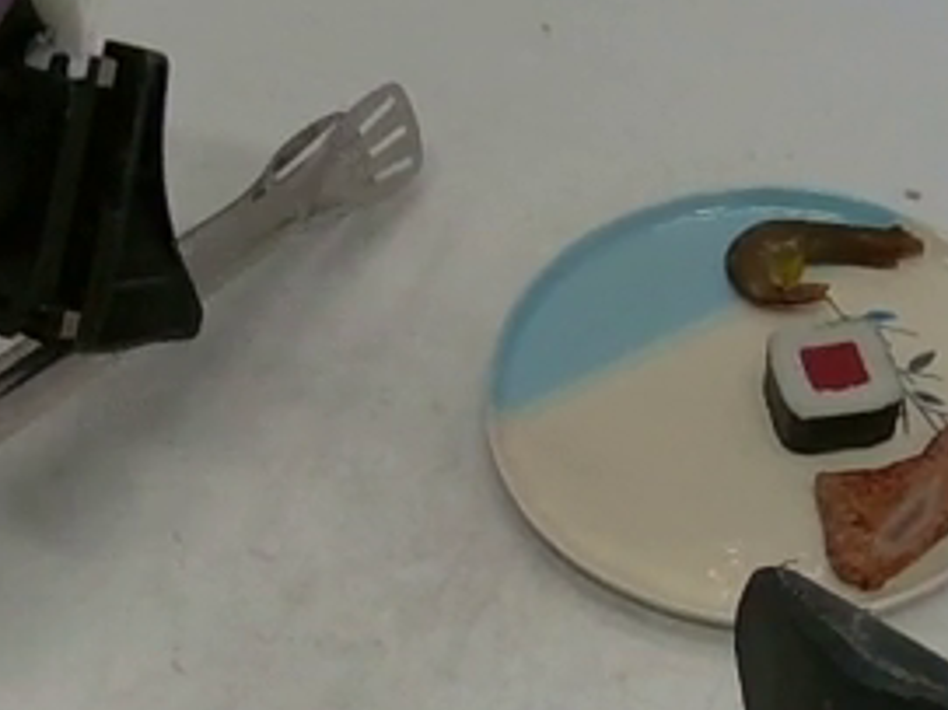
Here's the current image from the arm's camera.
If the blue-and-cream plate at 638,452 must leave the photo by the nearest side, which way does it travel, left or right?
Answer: Right
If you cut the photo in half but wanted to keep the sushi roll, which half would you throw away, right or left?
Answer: Left
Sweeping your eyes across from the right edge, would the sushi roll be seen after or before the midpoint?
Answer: Before
